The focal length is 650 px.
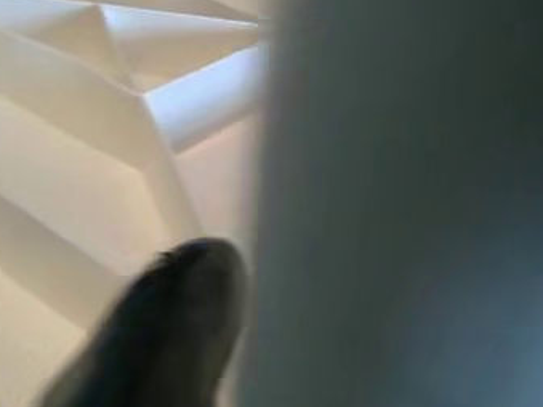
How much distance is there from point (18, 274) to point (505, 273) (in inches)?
5.69

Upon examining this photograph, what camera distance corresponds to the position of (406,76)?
0.075 m

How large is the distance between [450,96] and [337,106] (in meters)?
0.016

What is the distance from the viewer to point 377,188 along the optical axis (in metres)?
0.078

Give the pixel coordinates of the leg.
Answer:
(535, 215)

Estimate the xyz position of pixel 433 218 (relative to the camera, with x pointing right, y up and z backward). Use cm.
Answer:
(1.9, -0.2, -7.4)

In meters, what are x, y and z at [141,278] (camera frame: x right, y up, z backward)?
(-0.017, -0.010, -0.085)

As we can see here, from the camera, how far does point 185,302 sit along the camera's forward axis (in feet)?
0.249

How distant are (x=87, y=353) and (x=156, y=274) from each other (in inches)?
0.57

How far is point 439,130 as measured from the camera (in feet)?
0.241

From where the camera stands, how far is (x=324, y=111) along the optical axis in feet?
0.277

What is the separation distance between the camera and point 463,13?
71mm

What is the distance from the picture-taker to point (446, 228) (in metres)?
0.073

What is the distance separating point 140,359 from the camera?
0.068 metres
